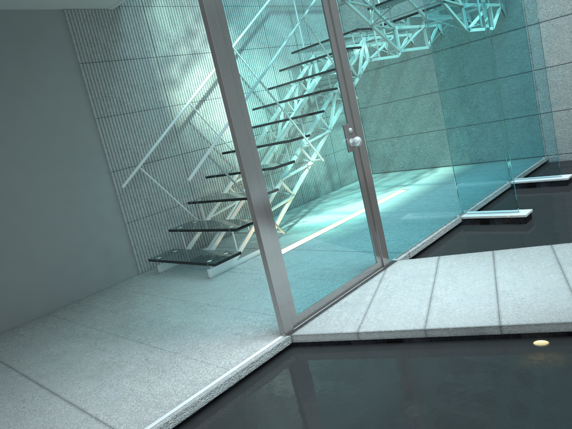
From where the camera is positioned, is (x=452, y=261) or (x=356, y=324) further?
(x=452, y=261)

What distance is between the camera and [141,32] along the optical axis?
3.93 meters

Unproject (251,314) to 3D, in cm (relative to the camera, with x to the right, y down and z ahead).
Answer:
(-17, 59, 247)

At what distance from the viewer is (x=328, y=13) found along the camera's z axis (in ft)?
8.11

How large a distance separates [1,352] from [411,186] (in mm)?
2527

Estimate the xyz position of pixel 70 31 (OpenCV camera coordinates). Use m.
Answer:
(-1.54, -1.19, 3.53)

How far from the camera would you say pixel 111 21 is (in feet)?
12.3

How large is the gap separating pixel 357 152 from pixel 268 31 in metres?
0.78

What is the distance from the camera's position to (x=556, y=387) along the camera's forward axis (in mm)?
1492

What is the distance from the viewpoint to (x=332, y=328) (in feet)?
6.91

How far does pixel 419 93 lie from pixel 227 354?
6.44 ft

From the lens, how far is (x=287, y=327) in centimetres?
215

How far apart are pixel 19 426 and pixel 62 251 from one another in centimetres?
170

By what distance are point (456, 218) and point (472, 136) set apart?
0.55 metres

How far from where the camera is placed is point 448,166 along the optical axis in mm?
3299

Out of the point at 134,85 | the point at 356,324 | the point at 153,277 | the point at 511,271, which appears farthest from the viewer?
the point at 134,85

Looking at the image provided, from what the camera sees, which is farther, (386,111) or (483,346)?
(386,111)

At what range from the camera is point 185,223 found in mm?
4007

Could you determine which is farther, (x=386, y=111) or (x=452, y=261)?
(x=386, y=111)

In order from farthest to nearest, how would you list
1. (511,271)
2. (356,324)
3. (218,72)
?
1. (511,271)
2. (356,324)
3. (218,72)

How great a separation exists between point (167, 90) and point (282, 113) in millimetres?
2164

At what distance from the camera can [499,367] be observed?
1.66 m

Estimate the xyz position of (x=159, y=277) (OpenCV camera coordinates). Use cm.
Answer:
(-92, 58, 359)
